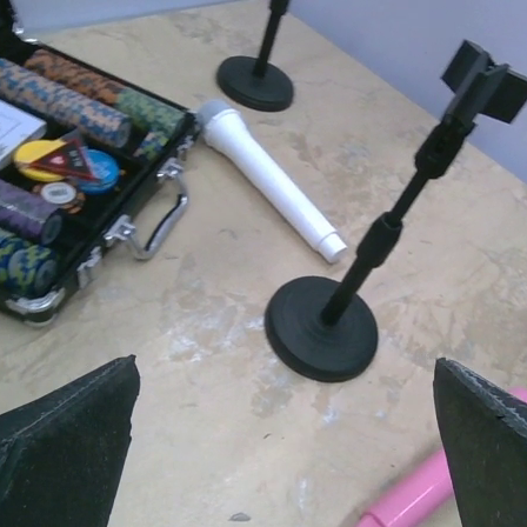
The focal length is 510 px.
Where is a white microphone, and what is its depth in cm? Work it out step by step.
Pixel: (229, 140)
Endpoints: (202, 107), (345, 250)
Apparent size = √((345 - 202)² + (250 - 107)²) = 202 px
Physical size ≈ 22.7 cm
Distance = focal length × physical size / apparent size = 510 × 22.7 / 202 = 57.3 cm
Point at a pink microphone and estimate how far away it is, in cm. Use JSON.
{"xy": [409, 502], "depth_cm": 36.9}
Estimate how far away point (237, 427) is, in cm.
39.1
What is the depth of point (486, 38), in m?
0.74
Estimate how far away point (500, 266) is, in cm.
63.6
